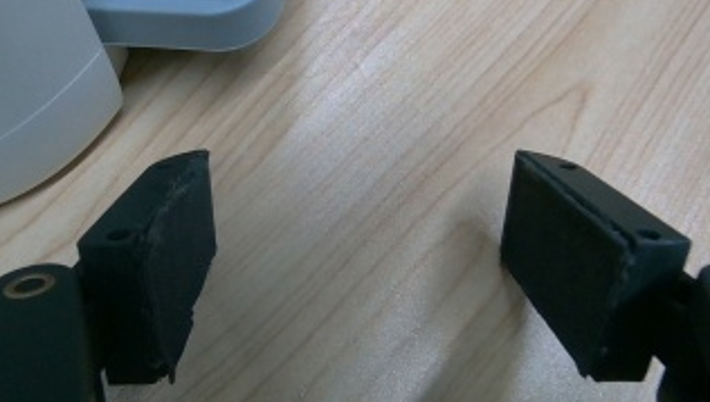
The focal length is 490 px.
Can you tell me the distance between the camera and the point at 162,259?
7.1cm

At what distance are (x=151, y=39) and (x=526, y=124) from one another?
0.09m

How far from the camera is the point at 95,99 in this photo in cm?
10.2

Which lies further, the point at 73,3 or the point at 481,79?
the point at 481,79

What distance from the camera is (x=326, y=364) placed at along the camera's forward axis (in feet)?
0.31

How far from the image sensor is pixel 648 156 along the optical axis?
121 mm

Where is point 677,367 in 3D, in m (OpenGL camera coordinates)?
(0.041, -0.021, -0.064)

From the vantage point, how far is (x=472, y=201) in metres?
0.11

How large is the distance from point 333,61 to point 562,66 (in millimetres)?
61

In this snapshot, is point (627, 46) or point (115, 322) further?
point (627, 46)

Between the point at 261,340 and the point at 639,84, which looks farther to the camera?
the point at 639,84

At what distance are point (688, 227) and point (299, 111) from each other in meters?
0.09

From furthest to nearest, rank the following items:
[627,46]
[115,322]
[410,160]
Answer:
[627,46] → [410,160] → [115,322]

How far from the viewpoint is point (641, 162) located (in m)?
0.12

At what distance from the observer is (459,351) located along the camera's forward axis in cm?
9.8

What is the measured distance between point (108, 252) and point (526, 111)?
10.2 centimetres

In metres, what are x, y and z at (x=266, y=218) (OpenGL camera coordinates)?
(-0.020, -0.004, -0.107)

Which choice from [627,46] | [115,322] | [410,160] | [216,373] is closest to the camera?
[115,322]

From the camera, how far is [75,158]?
11.1 cm

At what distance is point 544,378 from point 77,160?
0.368 feet

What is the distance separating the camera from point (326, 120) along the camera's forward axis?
12.0 cm

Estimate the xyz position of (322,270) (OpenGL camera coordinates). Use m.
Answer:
(-0.007, -0.015, -0.103)
